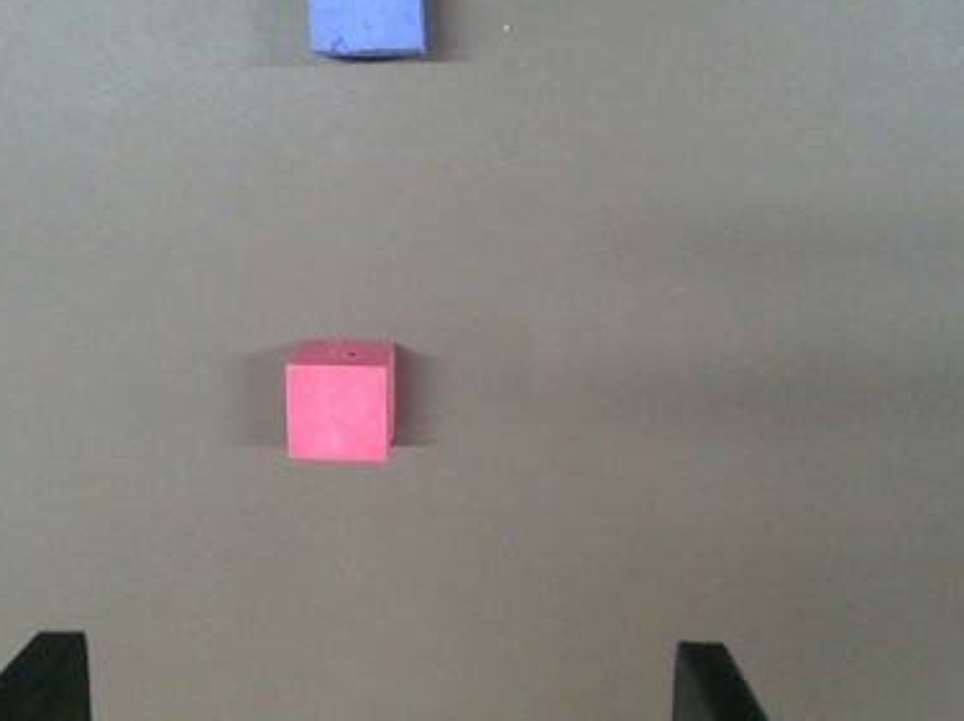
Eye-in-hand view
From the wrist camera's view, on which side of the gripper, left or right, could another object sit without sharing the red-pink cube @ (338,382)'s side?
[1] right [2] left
[1] right

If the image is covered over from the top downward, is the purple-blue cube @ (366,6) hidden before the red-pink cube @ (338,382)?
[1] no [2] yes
[2] yes

